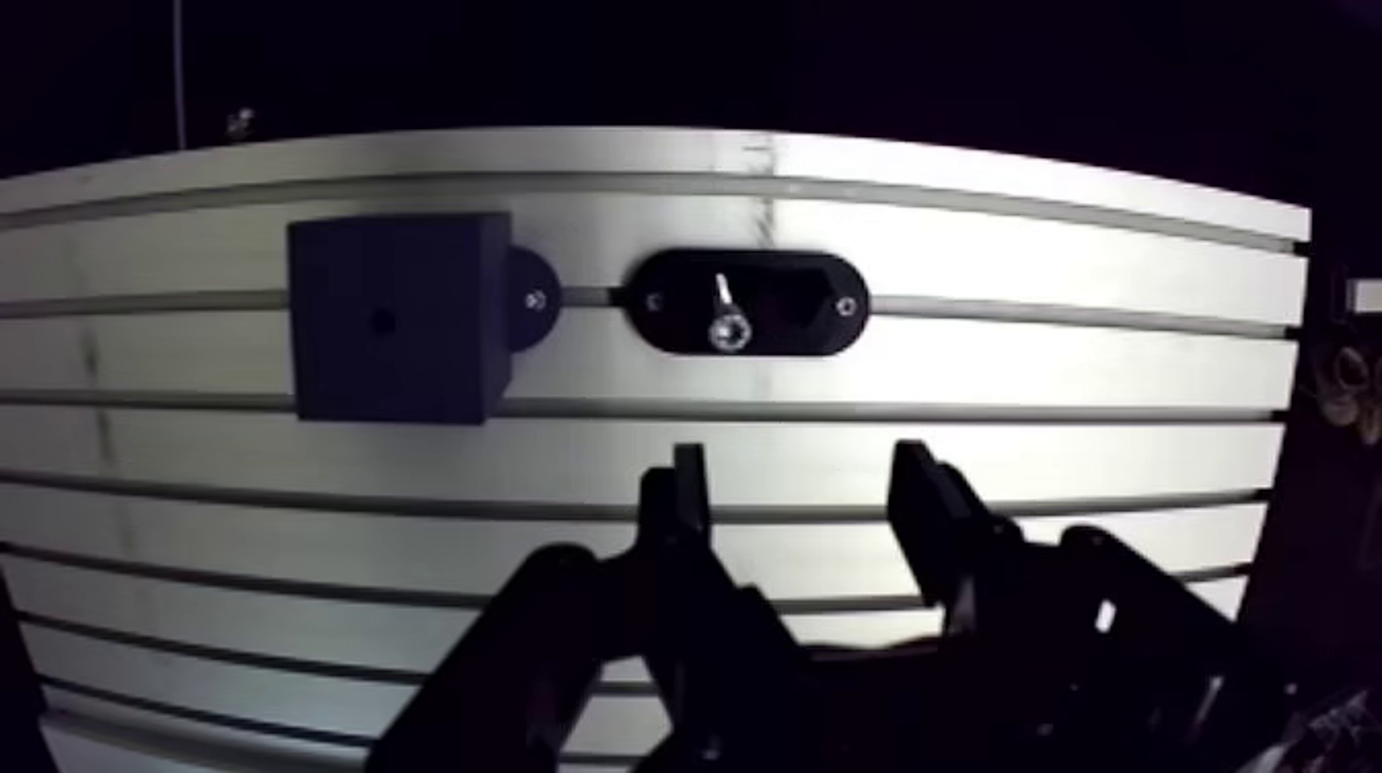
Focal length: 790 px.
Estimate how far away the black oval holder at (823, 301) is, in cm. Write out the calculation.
Real size ≈ 11.0 cm
Opposite edges: (615, 303), (870, 303)
Size in the image = 870 − 615 = 255 px
Depth = focal length × real size / size in the image = 790 × 11.0 / 255 = 34.1 cm
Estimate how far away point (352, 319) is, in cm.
26.8
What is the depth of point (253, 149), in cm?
31.7
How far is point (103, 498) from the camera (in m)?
0.359
